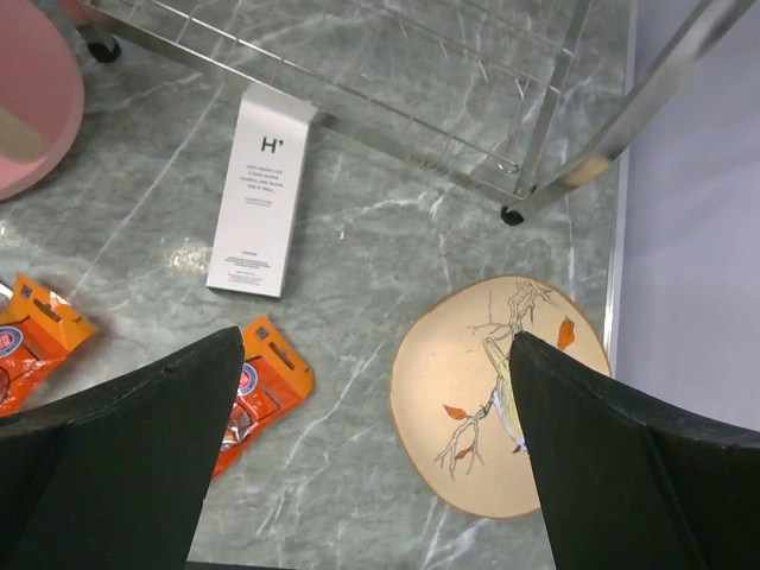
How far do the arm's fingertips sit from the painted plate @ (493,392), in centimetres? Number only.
28.9

